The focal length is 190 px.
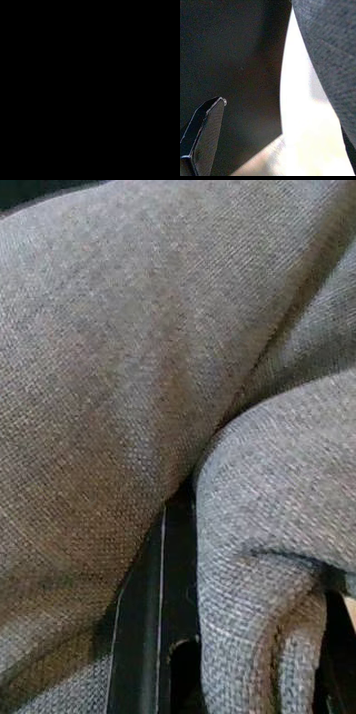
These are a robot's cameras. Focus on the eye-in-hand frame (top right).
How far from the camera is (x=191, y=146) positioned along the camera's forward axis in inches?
2.78

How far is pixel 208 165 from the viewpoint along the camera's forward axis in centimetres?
8.3

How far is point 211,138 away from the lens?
8.8 cm

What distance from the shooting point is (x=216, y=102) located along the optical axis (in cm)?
10.0

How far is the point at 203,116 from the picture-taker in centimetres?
8.4

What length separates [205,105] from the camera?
94 millimetres

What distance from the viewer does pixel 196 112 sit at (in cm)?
8.7

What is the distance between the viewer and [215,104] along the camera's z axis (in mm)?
97
